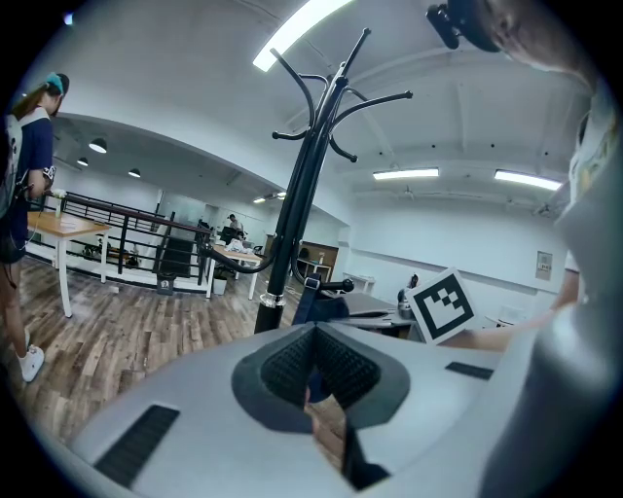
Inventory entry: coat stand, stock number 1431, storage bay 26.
Work out how far the surface at (304,341) is from the surface at (180,241). (in inches) -> Approx. 115.3 inches.
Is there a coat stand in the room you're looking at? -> Yes, there is.
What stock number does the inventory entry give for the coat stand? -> 1431.
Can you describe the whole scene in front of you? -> I see a bright, open room with white walls, long ceiling lights and a wood-look floor. A dark stand with curved hooks rises in the middle, with tables and a railing behind it. One person stands at the left, another is very close on the right, and a square black-and-white marker is near the centre right.
What is the depth value of the spot near (313,306) in inches? -> Approx. 9.0 inches.
Quick check: how far is the surface at (296,165) from the spot near (313,306) in inches? -> Approx. 10.3 inches.
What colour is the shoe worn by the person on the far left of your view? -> White.
